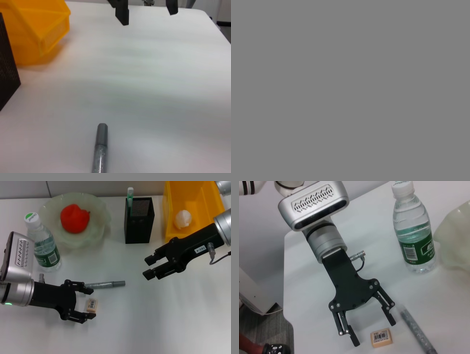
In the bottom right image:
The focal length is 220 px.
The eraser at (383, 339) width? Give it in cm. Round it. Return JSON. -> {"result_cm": 3}
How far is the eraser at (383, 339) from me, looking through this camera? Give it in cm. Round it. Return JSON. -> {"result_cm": 34}
